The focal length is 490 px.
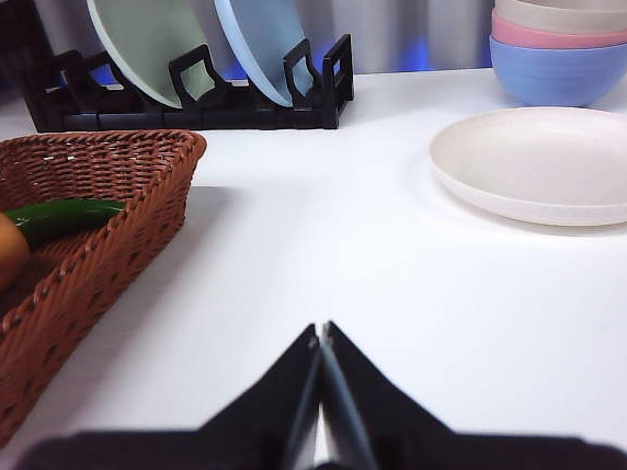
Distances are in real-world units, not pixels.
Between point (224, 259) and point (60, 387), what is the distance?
134mm

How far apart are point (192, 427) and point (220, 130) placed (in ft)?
1.398

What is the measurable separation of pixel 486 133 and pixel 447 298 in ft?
0.752

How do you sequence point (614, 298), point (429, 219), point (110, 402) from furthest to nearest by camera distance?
point (429, 219) → point (614, 298) → point (110, 402)

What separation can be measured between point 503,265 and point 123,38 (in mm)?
482

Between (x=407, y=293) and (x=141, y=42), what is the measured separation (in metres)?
0.472

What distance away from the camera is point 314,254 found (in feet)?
1.172

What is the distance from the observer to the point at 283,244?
1.224 feet

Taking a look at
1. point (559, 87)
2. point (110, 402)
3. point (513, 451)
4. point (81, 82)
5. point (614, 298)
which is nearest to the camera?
point (513, 451)

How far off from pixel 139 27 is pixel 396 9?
1.168ft

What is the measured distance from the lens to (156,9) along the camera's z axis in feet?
2.086

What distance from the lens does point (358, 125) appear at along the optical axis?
573 mm

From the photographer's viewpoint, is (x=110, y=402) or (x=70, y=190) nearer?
(x=110, y=402)

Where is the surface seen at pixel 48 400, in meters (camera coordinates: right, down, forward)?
(-0.140, 0.088, 0.264)

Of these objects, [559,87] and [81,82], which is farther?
[81,82]

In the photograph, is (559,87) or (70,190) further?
(559,87)

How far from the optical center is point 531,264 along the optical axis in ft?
1.051

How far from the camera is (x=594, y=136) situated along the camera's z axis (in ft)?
1.461

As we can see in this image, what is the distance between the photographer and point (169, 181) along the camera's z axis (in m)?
0.338

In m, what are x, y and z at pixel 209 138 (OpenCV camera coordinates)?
(-0.121, -0.113, 0.583)

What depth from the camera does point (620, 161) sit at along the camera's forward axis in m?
0.412

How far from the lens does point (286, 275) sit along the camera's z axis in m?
0.339

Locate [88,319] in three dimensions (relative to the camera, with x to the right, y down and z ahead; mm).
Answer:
(-132, 50, 293)
